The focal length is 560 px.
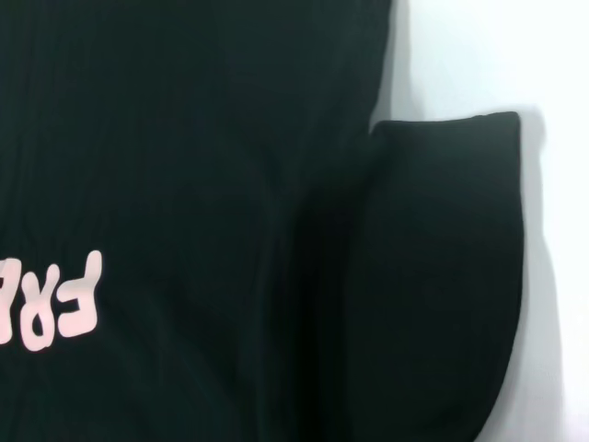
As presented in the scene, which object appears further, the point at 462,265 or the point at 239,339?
the point at 239,339

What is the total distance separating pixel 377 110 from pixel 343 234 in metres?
0.058

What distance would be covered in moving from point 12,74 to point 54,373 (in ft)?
0.743

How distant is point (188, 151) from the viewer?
301 mm

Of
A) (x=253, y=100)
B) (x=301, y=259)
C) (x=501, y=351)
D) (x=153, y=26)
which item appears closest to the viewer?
(x=501, y=351)

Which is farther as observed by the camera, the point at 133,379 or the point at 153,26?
the point at 153,26

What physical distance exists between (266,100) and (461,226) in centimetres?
12.0

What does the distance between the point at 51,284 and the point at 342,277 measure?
0.192 metres

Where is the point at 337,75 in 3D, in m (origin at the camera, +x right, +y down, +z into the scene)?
(0.017, -0.069, 0.261)

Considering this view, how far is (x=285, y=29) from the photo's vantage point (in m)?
0.285

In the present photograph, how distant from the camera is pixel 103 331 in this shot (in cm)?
30.2

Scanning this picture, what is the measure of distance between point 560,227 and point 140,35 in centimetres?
26.6

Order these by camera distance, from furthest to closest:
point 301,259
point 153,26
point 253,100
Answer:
point 153,26, point 253,100, point 301,259

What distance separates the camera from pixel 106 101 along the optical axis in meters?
0.346

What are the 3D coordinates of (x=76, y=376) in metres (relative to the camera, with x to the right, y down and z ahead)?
(-0.121, 0.083, 0.306)

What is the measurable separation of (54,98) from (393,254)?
26.7cm

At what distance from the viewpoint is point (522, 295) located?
0.655ft

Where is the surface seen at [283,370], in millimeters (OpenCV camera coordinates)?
(-7, 63, 237)

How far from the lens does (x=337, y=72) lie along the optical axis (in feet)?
0.859

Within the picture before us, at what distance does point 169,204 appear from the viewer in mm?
299

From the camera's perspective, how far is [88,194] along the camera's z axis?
0.336m

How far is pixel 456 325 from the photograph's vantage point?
20.9 centimetres
